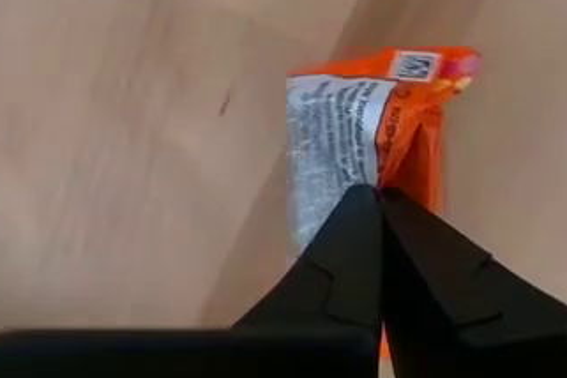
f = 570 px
* **fingertips to the small orange wrapped candy at (371, 124) (centimetres):** 2
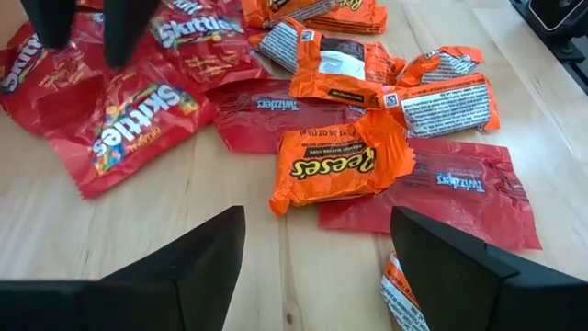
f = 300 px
* **fingertips to the orange packet at (339, 169) (centimetres):** 5
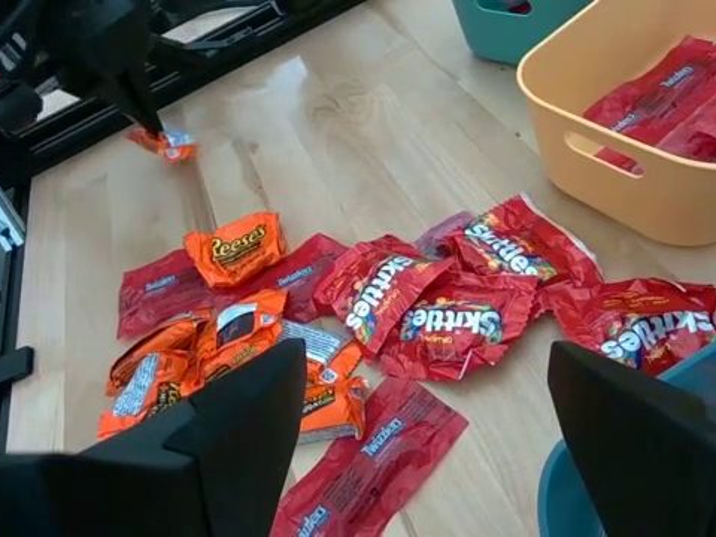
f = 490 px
* **fingertips to the scattered shiny red candies at (445, 299) (centimetres):** 17
